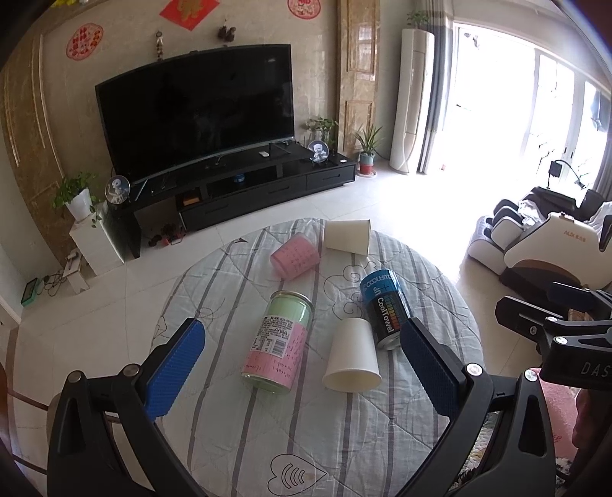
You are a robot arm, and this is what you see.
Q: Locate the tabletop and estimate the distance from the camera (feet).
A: (306, 421), 0.8ft
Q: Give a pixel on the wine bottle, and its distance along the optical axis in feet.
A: Can't see any wine bottle.
